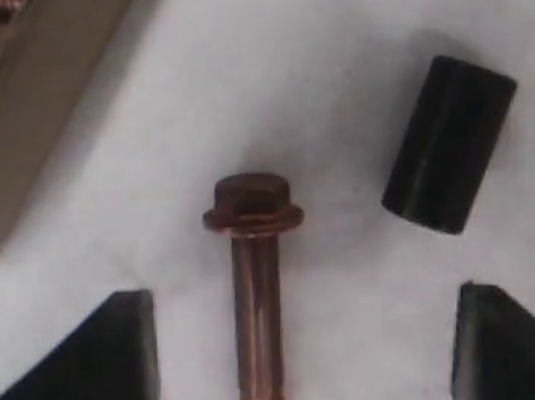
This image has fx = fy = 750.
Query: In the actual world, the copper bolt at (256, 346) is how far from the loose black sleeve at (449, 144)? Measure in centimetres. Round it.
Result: 5 cm
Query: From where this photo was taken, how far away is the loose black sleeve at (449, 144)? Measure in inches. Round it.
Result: 6 in
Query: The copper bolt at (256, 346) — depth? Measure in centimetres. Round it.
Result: 15 cm
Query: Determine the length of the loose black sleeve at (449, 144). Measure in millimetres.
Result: 32 mm
